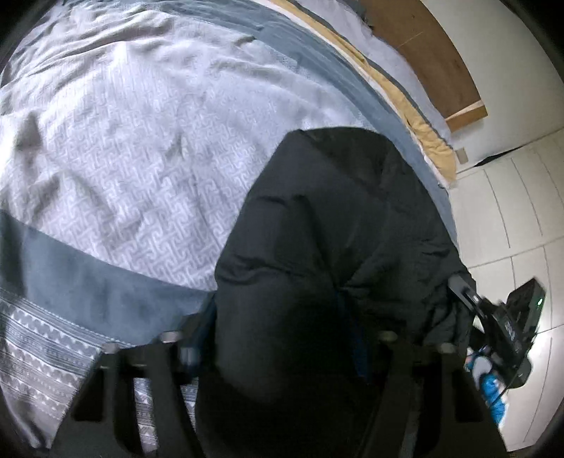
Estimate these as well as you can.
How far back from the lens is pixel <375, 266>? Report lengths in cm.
15.8 centimeters
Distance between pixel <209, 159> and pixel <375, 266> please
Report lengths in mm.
147 millimeters
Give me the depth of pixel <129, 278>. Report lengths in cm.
9.2 centimeters
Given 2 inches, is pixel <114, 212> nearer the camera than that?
no
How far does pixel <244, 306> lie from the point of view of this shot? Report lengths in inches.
3.9 inches
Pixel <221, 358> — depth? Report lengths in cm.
8.5 centimeters
